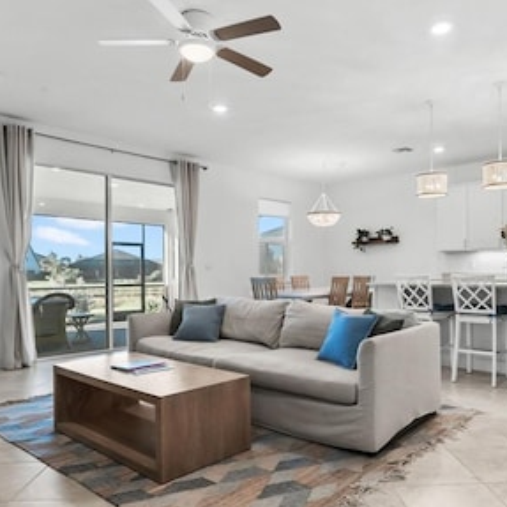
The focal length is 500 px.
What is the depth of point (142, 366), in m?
3.32
